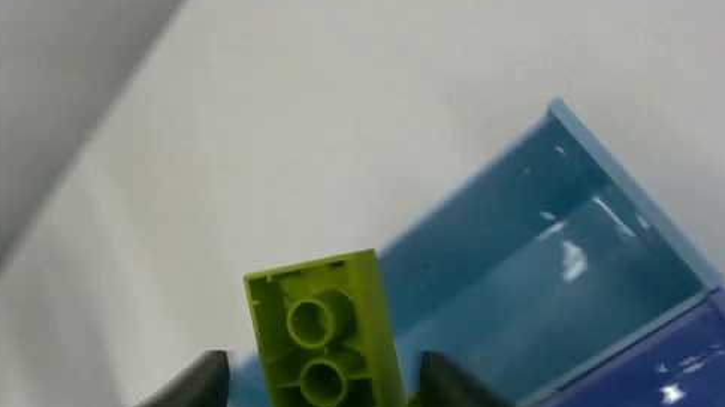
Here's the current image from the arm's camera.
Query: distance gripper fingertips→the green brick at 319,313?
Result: 1.8 cm
